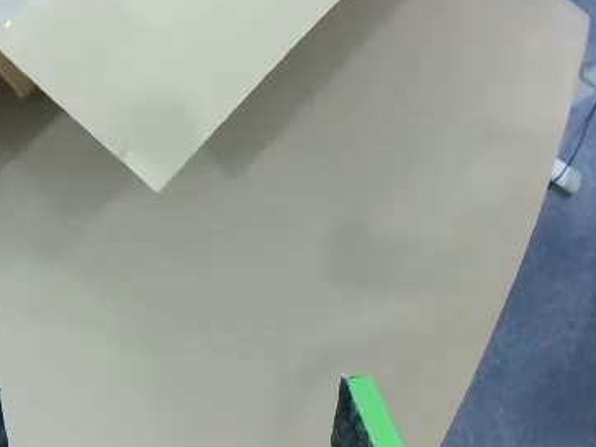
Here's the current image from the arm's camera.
farther object (the point at (261, 254) | the point at (557, 436)) - The point at (557, 436)
depth at the point at (513, 388) - 134.0 centimeters
d(the point at (334, 118), the point at (133, 302)) - 20.4 centimeters
distance camera to the point at (334, 118) - 44.9 centimeters
